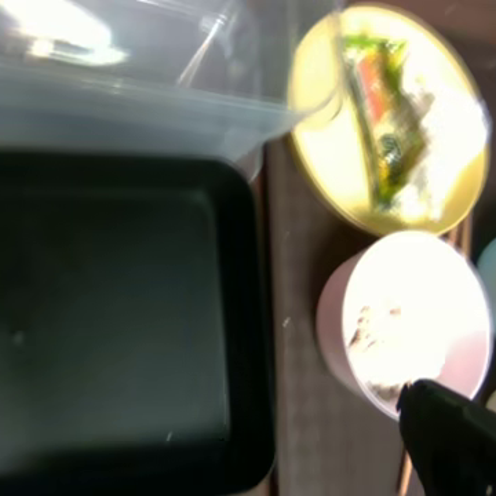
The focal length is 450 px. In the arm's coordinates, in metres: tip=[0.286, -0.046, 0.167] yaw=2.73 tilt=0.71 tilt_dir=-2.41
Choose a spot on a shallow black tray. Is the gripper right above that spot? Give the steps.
Shallow black tray: at (37, 277)
Spot straight below the gripper: (79, 358)
Offset right in the picture ≈ -0.025 m
Offset up in the picture ≈ 0.045 m
Picture right, in the arm's axes = (cos(yaw), sin(yaw)) = (cos(2.73), sin(2.73)) = (-0.916, 0.400)
Picture up, in the arm's axes = (-sin(yaw), cos(yaw)) = (-0.400, -0.916)
Move = offset right × picture right + offset up × picture up = -0.025 × (-0.916, 0.400) + 0.045 × (-0.400, -0.916) = (0.005, -0.051) m
Target = tip + move = (0.286, -0.046) + (0.005, -0.051) = (0.291, -0.097) m
Length of the move = √(0.005² + (-0.051)²) = 0.051 m
Lined up (within 0.02 m)? 0.051 ≥ 0.02, so no
